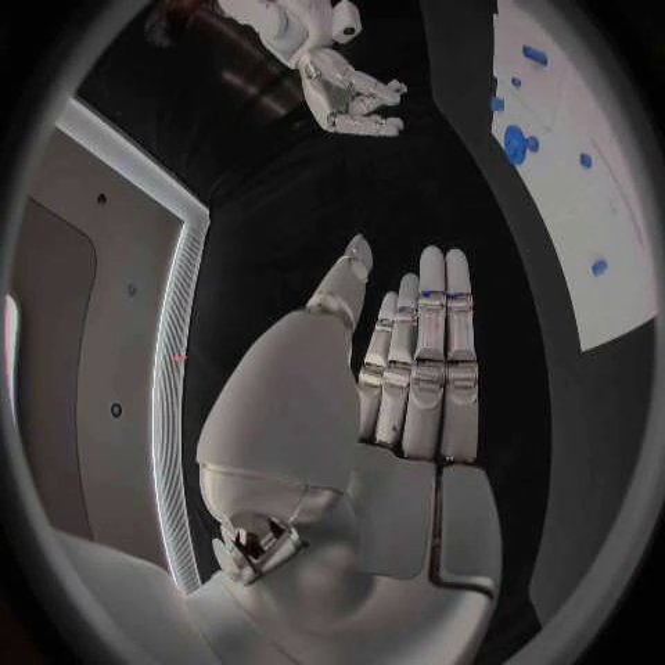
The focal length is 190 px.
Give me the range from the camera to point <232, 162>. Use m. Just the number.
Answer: 1.027
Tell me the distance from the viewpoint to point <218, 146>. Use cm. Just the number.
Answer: 89.6
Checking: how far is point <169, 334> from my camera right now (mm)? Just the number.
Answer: 959
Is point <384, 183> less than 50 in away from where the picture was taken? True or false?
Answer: true
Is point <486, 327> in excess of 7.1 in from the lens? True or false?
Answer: true
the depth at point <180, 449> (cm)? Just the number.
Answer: 89.9
